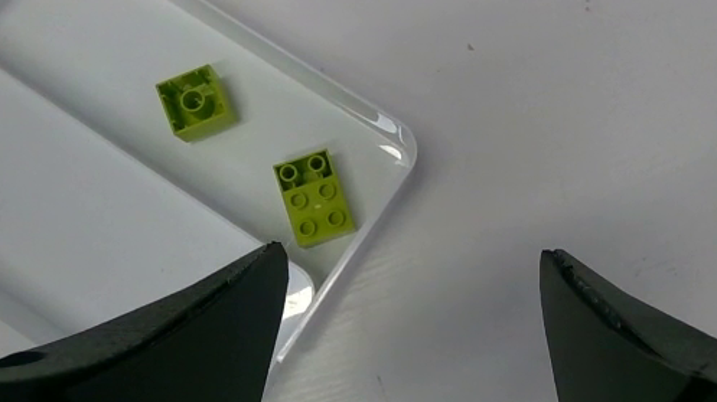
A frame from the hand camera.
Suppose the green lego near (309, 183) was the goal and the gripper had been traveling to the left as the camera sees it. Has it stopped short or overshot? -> Stopped short.
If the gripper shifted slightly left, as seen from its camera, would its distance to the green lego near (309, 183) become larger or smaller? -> Smaller.
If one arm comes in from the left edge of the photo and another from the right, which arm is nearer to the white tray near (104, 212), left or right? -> Left.
